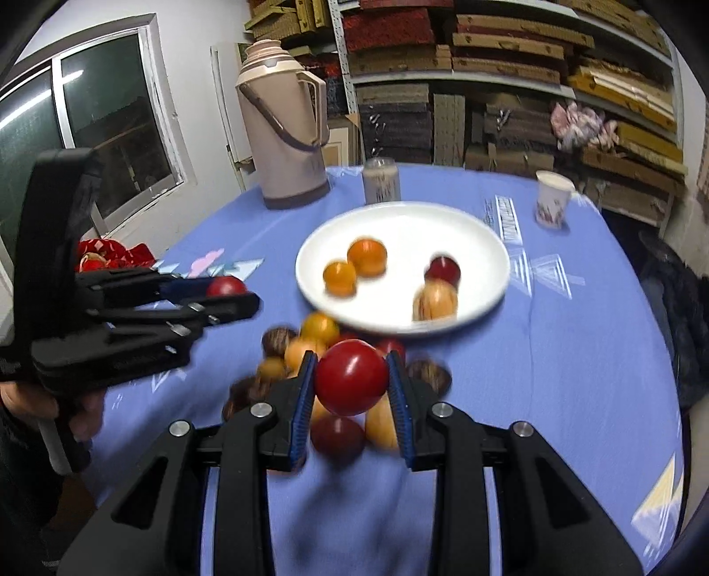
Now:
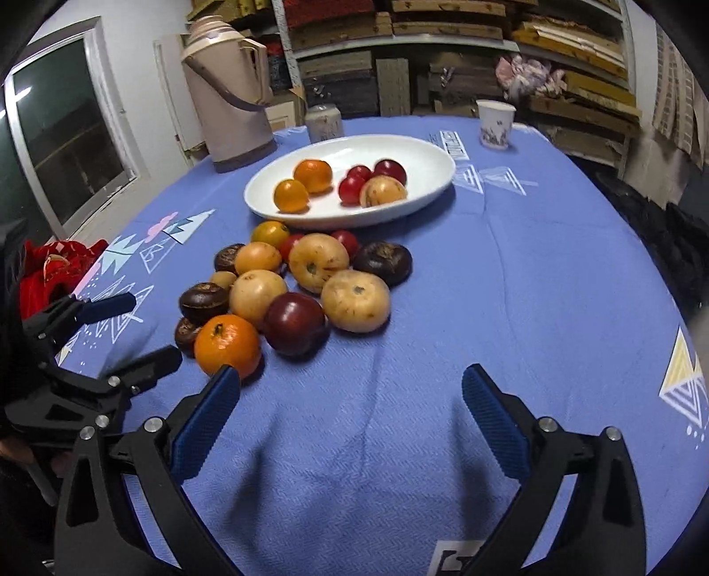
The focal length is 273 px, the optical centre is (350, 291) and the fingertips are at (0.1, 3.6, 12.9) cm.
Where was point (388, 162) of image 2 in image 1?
[444, 259]
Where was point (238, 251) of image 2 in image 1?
[287, 340]
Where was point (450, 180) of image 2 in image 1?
[503, 287]
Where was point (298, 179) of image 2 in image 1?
[352, 260]
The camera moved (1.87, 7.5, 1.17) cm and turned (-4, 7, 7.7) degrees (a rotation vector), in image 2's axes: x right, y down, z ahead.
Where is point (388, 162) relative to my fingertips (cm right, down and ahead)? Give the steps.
Same point in image 1: (444, 259)
Lens distortion: too large to triangulate
Depth by eye ≈ 26.6 cm
Right of the camera ≈ 4.1 cm
Down from the camera ≈ -13.8 cm
Offset = (right, down, depth) − fingertips = (4.1, -13.8, 26.6) − (0.1, 3.6, 12.9) = (4.0, -17.4, 13.7) cm
Between the fingers? no
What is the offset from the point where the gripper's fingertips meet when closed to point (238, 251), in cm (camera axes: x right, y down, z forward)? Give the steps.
Same point in image 1: (287, 340)
Lens distortion: small
With the camera's turn undone = (287, 340) rotated by (4, -7, -7.7) degrees = (258, 332)
Parallax in y = 332 − 251 = 81 px
Pixels from centre = 332 − 291 = 41 px
Depth = (focal length × move down − pixels from centre × move ahead) / parallax = (273 × 7.5 − 41 × 1.17) / 81 = (2047.5 − 47.97) / 81 = 1999.53 / 81 = 24.7 cm
Right of the camera ≈ -10.9 cm
Down from the camera ≈ -4.0 cm
Offset = (right, down, depth) − fingertips = (-10.9, -4.0, 24.7) − (0.1, 3.6, 12.9) = (-11.0, -7.6, 11.8) cm
Between the fingers? no
